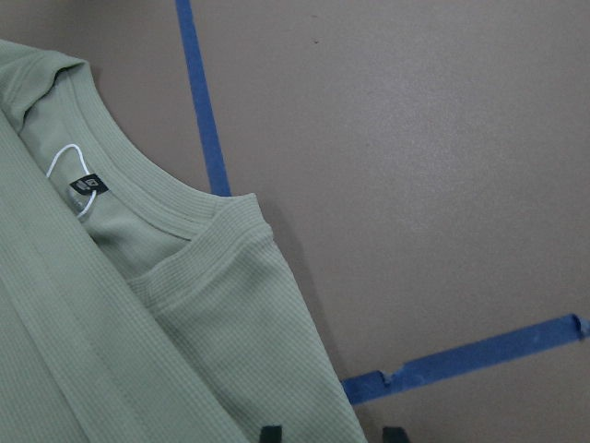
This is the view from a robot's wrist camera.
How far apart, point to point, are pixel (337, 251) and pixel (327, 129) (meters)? Approx. 0.068 meters
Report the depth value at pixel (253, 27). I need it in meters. Approx. 0.264 meters
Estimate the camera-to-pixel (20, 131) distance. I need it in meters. Approx. 0.271 meters
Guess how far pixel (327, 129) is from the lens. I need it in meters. Approx. 0.223 meters
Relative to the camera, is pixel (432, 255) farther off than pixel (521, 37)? No
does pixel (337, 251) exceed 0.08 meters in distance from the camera Yes
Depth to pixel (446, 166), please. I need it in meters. Approx. 0.201 meters
